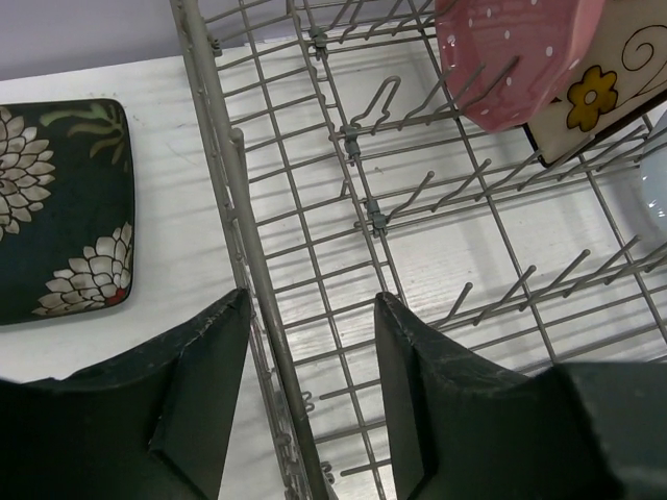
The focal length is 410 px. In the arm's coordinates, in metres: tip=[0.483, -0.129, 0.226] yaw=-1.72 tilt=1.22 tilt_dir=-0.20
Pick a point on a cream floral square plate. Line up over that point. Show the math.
Cream floral square plate: at (619, 82)
Where the gripper would land: (290, 352)
Offset right in the image ~ 0.227 m
Offset up in the image ~ 0.180 m
Image right, in the arm's axes = (cos(yaw), sin(yaw)) = (cos(-1.72), sin(-1.72)) = (-0.149, -0.989)
Image up, in the arm's axes = (-sin(yaw), cos(yaw)) = (0.989, -0.149)
Move = offset right * image right + offset up * image up = 0.227 * (-0.149, -0.989) + 0.180 * (0.989, -0.149) = (0.144, -0.251) m
Target = tip + move = (0.483, -0.129) + (0.144, -0.251) = (0.627, -0.380) m
Length of the move = sqrt(0.144**2 + (-0.251)**2) = 0.289 m
Lined up already (within 0.02 m)? 0.289 >= 0.02, so no
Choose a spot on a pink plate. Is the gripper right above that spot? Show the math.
Pink plate: at (528, 44)
Where the gripper would land: (290, 352)
Offset right in the image ~ 0.151 m
Offset up in the image ~ 0.193 m
Image right, in the arm's axes = (cos(yaw), sin(yaw)) = (cos(-1.72), sin(-1.72)) = (-0.149, -0.989)
Image up, in the arm's axes = (-sin(yaw), cos(yaw)) = (0.989, -0.149)
Move = offset right * image right + offset up * image up = 0.151 * (-0.149, -0.989) + 0.193 * (0.989, -0.149) = (0.168, -0.178) m
Target = tip + move = (0.483, -0.129) + (0.168, -0.178) = (0.651, -0.307) m
Length of the move = sqrt(0.168**2 + (-0.178)**2) = 0.245 m
Lined up (within 0.02 m)? 0.245 >= 0.02, so no
